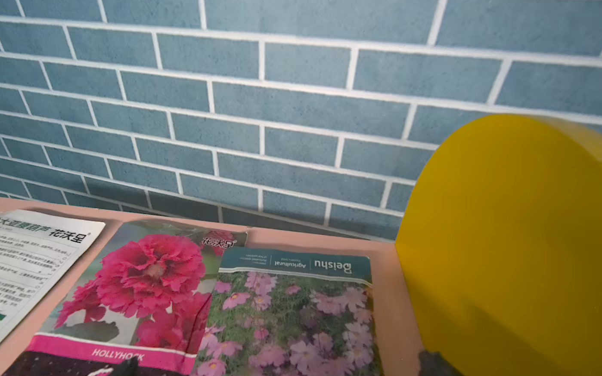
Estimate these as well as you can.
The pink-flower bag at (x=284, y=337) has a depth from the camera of 184 mm.
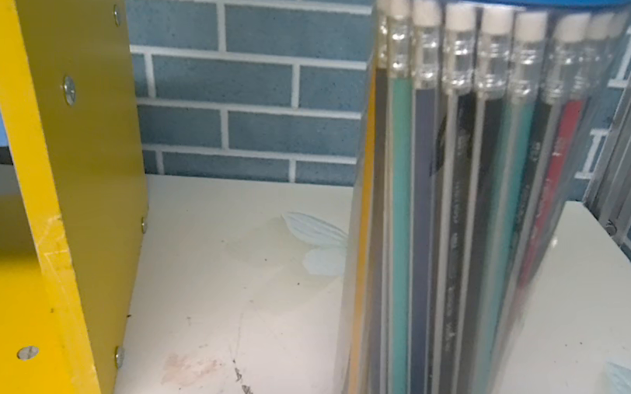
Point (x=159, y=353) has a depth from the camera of 285 mm.
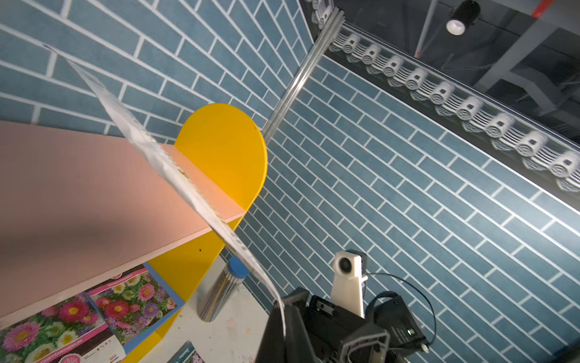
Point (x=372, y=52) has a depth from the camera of 651 mm.
